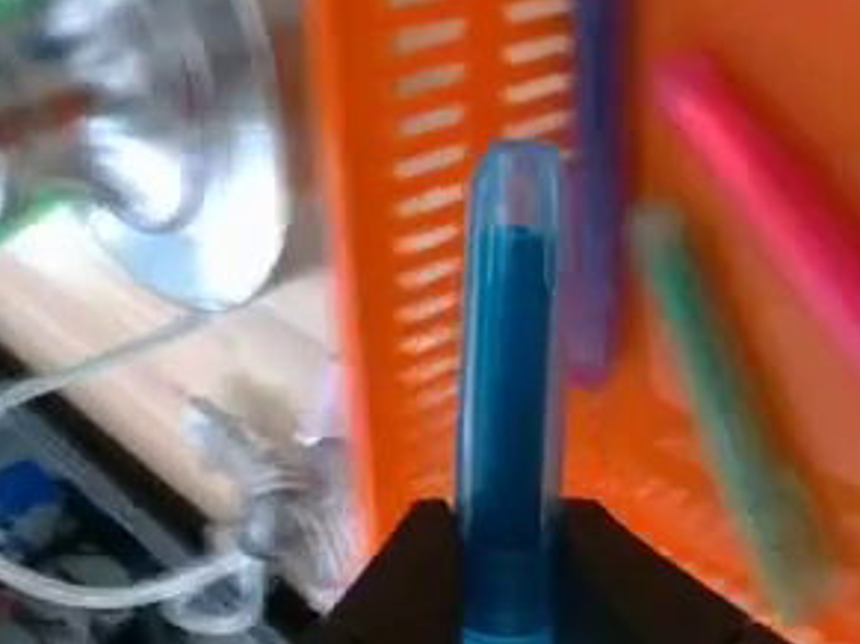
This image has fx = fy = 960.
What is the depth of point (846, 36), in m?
0.142
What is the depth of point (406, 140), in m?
0.156
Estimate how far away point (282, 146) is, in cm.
20.1
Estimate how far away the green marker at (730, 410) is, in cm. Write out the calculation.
True size ≈ 8.5 cm
Edges: (647, 208), (812, 610)
Apparent size = sqrt((812 - 647)^2 + (610 - 208)^2) = 435 px
Depth = focal length * true size / apparent size = 960 * 8.5 / 435 = 18.8 cm
